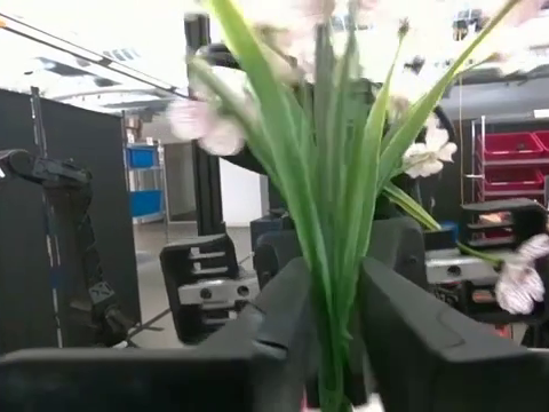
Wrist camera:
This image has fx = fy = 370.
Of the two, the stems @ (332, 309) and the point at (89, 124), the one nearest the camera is the stems @ (332, 309).
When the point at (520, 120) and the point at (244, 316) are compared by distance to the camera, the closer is the point at (244, 316).
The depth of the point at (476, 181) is 3.71 metres.
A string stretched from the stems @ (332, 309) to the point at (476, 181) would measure 4.18 metres.
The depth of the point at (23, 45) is 3.31 metres.
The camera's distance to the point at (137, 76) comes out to 4.07 metres.
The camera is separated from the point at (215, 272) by 0.20 metres.
